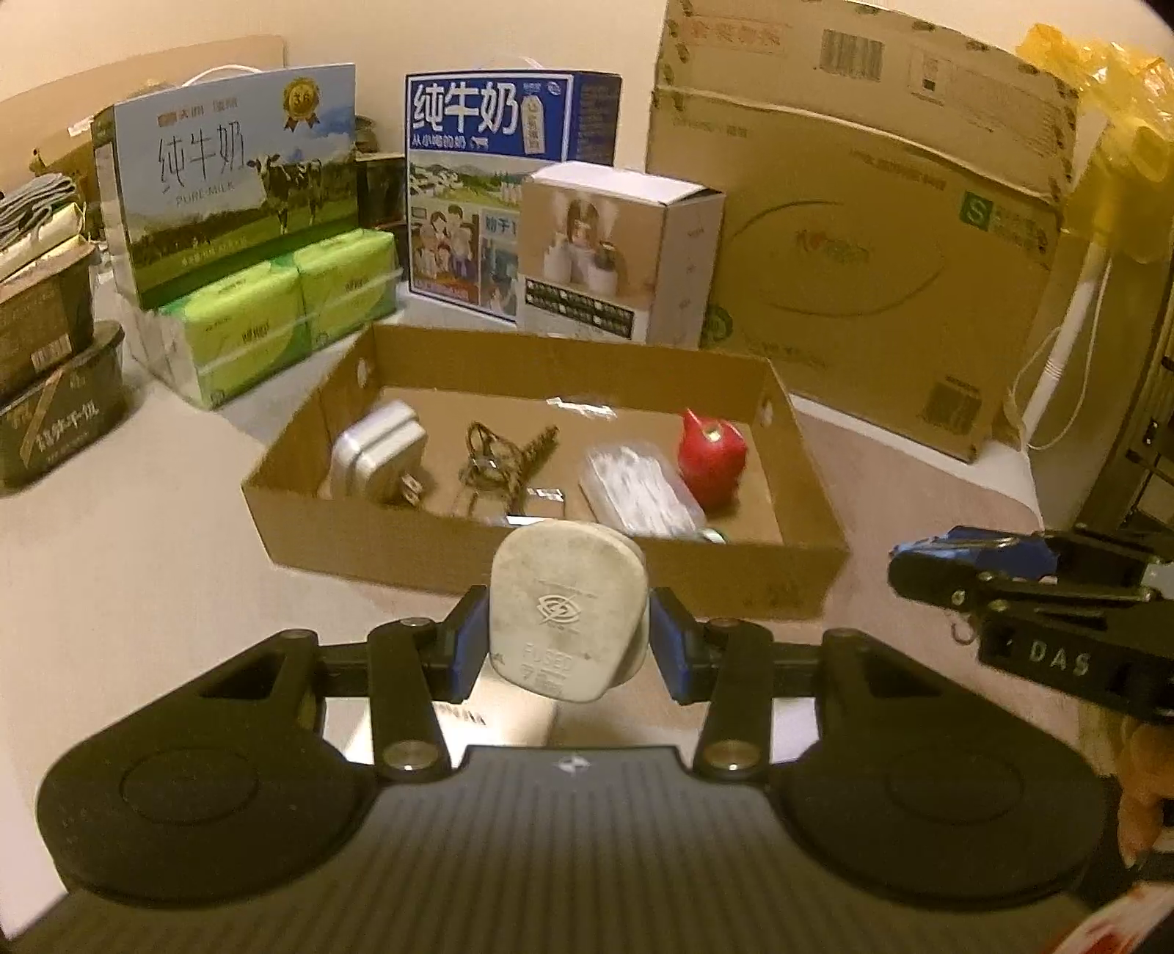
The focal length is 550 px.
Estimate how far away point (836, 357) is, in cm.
47.0
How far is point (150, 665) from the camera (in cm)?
22.6
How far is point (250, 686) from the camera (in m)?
0.08
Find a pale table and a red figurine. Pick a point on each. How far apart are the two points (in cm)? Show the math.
Pale table: at (125, 558), depth ≈ 27.8 cm
Red figurine: at (710, 450), depth ≈ 32.9 cm
Difference across the image ≈ 39.8 cm
Depth difference = 32.9 - 27.8 = 5.1 cm
Distance = √(difference across the image² + depth difference²) = √(39.8² + 5.1²) = 40.1 cm
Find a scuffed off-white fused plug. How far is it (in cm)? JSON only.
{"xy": [567, 610], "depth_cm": 13.6}
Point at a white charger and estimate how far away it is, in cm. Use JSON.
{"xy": [378, 459], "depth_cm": 30.3}
